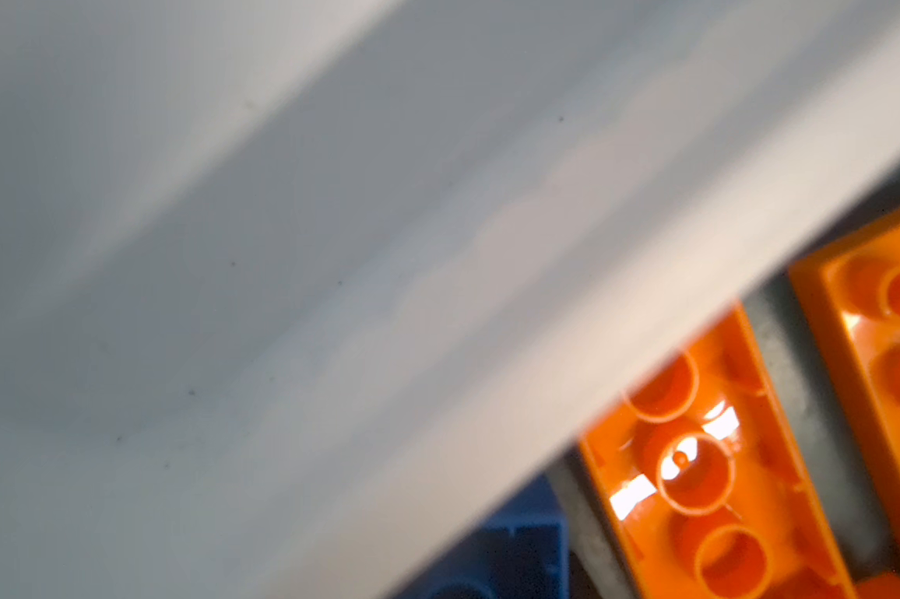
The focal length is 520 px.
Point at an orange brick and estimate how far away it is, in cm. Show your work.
Location: (690, 453)
Opposite edges: (620, 542), (804, 468)
Apparent size = √((804 − 620)² + (542 − 468)²) = 198 px
Physical size ≈ 3.2 cm
Distance = focal length × physical size / apparent size = 520 × 3.2 / 198 = 8.4 cm
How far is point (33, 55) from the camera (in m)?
0.088
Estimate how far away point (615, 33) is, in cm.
9.0
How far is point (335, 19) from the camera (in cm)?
9.0
